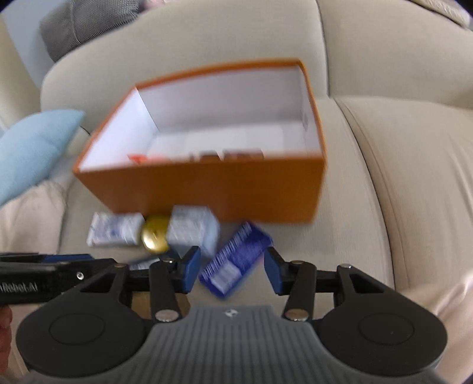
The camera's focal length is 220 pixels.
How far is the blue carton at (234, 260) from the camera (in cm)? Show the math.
True span ≈ 9.5 cm
Edges: (210, 290), (260, 229)
Span in the image = sqrt((260 - 210)^2 + (290 - 229)^2) = 79 px
Distance = focal length * true span / span in the image = 220 * 9.5 / 79 = 26.5 cm
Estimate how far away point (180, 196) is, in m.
0.24
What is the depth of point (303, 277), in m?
0.08
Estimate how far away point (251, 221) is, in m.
0.27
